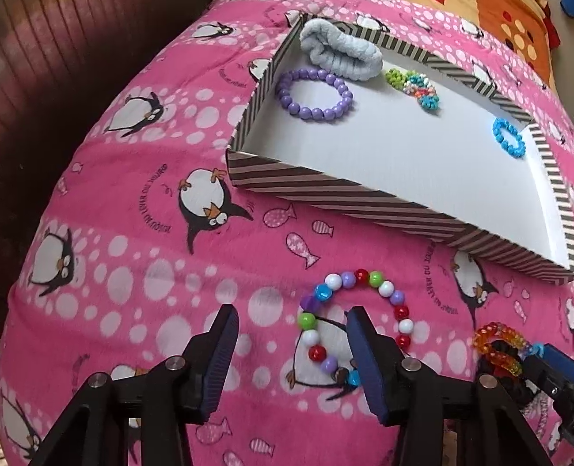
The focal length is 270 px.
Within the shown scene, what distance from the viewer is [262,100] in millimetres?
176

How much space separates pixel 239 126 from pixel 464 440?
0.565 feet

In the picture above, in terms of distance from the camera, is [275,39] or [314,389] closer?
[314,389]

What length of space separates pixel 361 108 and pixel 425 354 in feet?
0.648

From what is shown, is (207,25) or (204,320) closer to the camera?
(204,320)

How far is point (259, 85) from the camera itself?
0.529 feet

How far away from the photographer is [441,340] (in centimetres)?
14.5

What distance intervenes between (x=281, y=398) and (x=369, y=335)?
6.7cm

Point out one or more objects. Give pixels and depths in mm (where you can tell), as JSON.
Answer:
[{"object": "pink penguin blanket", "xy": [131, 233], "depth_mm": 149}, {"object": "striped tray", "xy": [339, 191], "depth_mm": 144}, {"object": "blue bead bracelet", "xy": [508, 137]}]

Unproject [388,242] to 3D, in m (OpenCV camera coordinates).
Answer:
(0.065, 0.005, 0.168)

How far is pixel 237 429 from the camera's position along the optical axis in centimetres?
11.5

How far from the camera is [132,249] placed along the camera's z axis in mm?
145

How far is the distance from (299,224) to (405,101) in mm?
177

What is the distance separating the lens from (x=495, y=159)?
0.221 metres

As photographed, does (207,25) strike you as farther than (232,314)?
Yes

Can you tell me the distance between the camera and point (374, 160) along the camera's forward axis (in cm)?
19.1

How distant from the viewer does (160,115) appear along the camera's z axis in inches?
7.30

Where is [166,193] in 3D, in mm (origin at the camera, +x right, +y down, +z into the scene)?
(-78, -26, 163)
